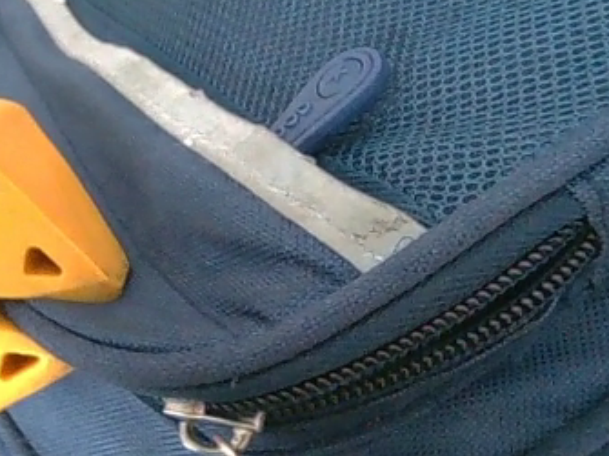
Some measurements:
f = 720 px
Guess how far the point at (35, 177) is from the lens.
10 cm.
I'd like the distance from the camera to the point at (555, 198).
9 cm.
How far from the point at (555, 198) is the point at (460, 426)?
3 cm.
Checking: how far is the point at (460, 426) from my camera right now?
10 cm.
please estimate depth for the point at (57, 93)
16 cm.
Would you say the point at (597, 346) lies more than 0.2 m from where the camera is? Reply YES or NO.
NO.
